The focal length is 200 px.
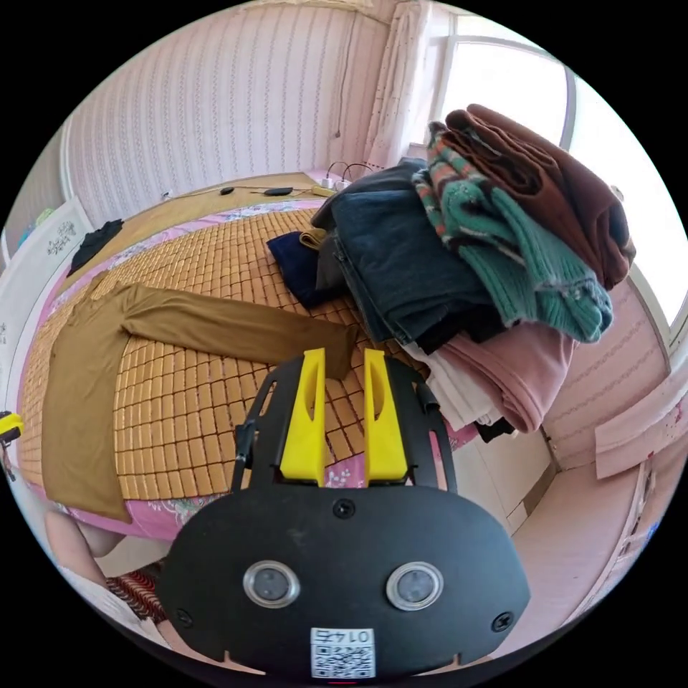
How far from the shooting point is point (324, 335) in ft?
1.63
